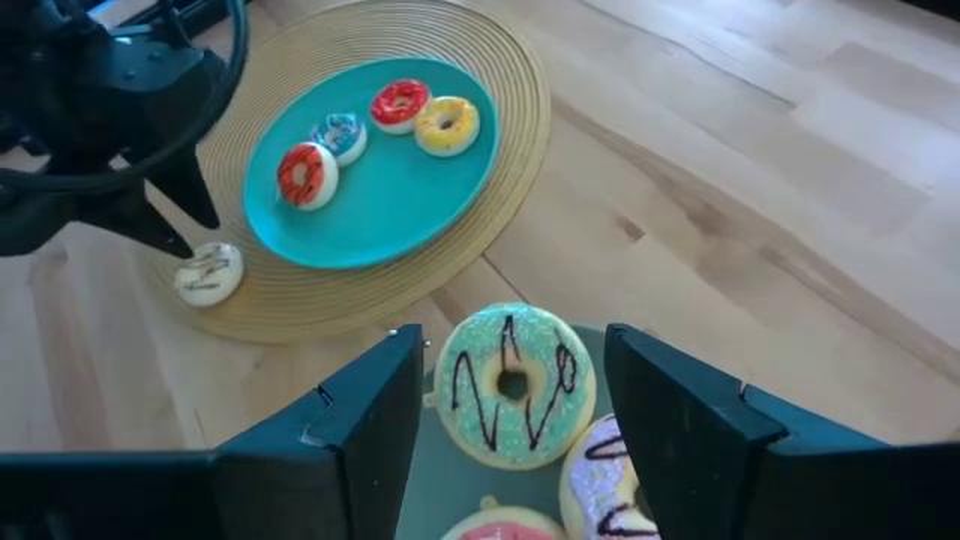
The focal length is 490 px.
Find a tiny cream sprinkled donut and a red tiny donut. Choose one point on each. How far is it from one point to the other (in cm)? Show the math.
Tiny cream sprinkled donut: pixel (447, 120), depth ~ 36.6 cm
Red tiny donut: pixel (401, 98), depth ~ 39.5 cm
Offset in the image plane ~ 4.8 cm
Depth offset = 39.5 - 36.6 = 2.9 cm
Total distance = sqrt(offset in the image plane**2 + depth offset**2) = sqrt(4.8**2 + 2.9**2) = 5.6 cm
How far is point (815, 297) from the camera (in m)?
0.27
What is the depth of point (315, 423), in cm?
6.4
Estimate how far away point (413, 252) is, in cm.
33.9
